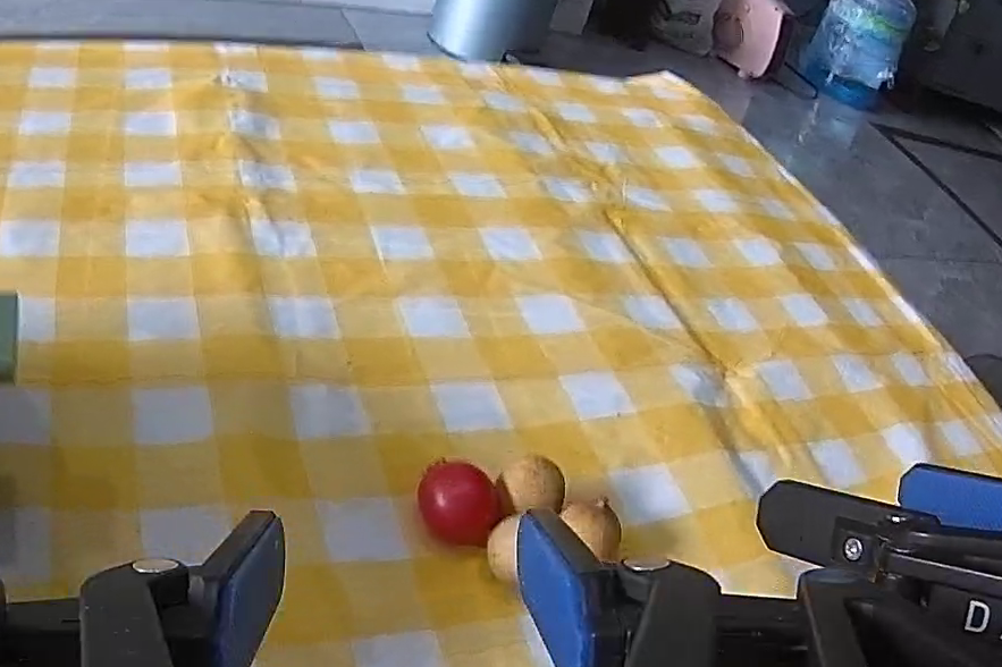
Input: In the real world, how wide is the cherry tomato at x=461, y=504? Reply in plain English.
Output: That'd be about 0.032 m.
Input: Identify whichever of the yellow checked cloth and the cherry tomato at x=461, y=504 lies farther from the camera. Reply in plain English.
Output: That would be the yellow checked cloth.
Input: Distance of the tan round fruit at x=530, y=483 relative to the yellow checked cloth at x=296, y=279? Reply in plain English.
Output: ~0.155 m
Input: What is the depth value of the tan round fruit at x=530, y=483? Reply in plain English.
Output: It's about 0.305 m away.
